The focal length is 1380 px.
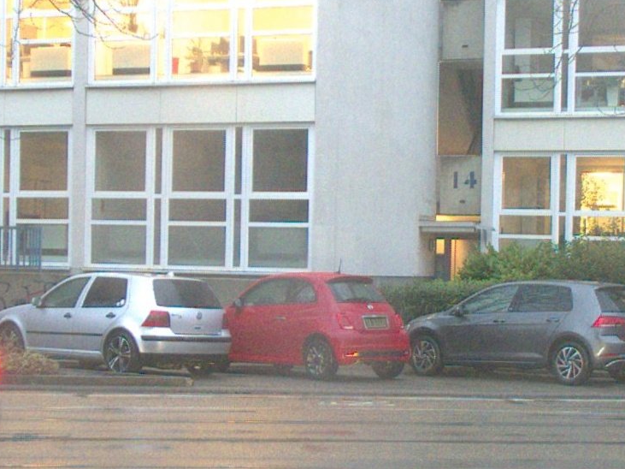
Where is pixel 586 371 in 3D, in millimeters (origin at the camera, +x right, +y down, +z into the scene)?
(3902, 1861, 19543)

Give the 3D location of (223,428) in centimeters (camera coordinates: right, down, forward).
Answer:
(-86, 179, 1339)

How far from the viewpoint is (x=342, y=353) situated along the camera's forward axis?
1944 cm

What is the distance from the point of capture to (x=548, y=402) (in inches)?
671

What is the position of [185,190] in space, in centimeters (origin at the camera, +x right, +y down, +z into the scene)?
(-309, -102, 3377)

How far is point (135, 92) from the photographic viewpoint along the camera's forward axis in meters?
29.2

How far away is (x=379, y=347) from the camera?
1972 centimetres

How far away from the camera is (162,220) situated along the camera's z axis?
2884 cm

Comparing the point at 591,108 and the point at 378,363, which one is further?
the point at 591,108

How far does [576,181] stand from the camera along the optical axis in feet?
108

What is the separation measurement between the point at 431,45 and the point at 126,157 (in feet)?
27.1

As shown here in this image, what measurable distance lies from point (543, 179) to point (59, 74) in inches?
573

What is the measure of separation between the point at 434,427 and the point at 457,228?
19.8 meters

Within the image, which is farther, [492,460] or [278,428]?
[278,428]

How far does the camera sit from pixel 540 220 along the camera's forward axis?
37.2m

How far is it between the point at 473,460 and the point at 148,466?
2.74 meters

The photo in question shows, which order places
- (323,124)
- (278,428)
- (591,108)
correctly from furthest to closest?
(591,108)
(323,124)
(278,428)

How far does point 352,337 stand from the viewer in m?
19.5

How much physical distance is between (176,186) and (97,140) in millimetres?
4101

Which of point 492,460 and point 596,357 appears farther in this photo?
point 596,357

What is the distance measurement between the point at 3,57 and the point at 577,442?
2076cm

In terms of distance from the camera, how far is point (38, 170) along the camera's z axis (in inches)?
1463

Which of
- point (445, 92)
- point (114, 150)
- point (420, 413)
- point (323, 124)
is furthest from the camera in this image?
point (445, 92)
